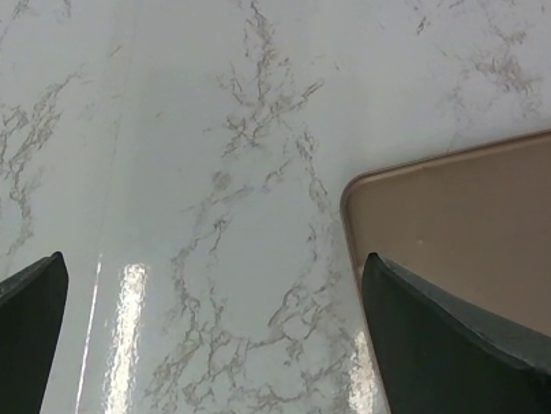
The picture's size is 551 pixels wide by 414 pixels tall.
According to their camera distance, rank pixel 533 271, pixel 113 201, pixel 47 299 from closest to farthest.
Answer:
1. pixel 47 299
2. pixel 533 271
3. pixel 113 201

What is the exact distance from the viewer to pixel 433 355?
0.107 m

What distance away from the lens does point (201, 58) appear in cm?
38.1

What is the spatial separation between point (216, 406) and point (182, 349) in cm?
4.2

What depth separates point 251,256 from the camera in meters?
0.357

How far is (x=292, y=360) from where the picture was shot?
1.132 ft

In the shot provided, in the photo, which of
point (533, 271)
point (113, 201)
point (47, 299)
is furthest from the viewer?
point (113, 201)

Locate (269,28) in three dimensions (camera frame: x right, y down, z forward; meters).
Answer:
(-0.005, -0.128, 0.381)

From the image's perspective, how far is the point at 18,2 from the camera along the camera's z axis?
0.397 meters

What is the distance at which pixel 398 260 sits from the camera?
349mm

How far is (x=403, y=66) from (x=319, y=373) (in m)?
0.211

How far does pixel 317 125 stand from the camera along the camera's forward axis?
368mm

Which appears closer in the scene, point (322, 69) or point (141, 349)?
point (141, 349)

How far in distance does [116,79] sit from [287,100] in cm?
12.7

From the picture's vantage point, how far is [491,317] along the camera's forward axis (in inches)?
4.09

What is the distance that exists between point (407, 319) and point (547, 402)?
0.050m

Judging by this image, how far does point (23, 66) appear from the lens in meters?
0.388

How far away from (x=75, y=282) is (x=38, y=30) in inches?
7.74

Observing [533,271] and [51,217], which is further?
[51,217]

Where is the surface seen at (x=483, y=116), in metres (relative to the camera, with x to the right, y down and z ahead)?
(0.135, -0.059, 0.362)

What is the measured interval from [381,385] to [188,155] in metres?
0.196

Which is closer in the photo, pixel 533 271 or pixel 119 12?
pixel 533 271

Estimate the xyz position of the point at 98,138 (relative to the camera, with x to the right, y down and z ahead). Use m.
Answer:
(-0.128, -0.050, 0.376)
